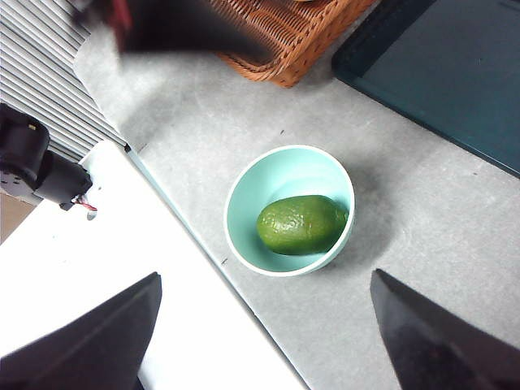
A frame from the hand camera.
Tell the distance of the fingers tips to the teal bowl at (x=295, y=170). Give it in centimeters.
approx. 24.7 cm

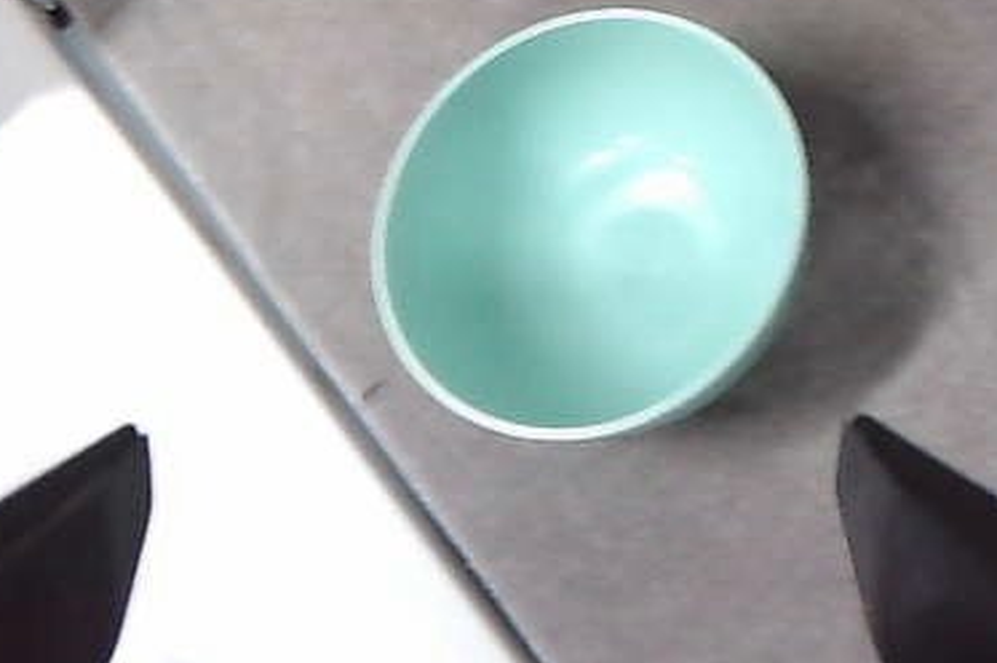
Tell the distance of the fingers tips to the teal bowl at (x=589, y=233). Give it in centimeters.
approx. 24.8 cm

